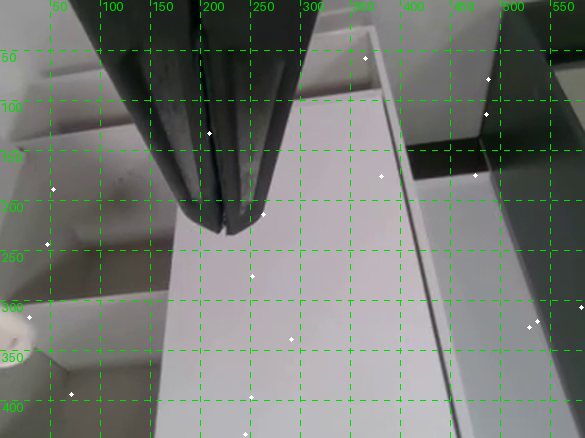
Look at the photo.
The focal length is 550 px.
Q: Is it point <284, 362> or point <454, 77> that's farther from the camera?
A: point <454, 77>
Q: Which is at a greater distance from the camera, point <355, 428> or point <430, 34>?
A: point <430, 34>
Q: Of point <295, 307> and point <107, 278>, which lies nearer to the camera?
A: point <295, 307>
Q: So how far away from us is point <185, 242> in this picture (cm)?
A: 60.2 cm
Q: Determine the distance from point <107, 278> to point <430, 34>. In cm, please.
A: 62.9 cm
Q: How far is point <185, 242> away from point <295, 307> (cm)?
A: 14.8 cm
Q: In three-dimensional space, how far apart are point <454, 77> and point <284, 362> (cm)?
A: 54.9 cm
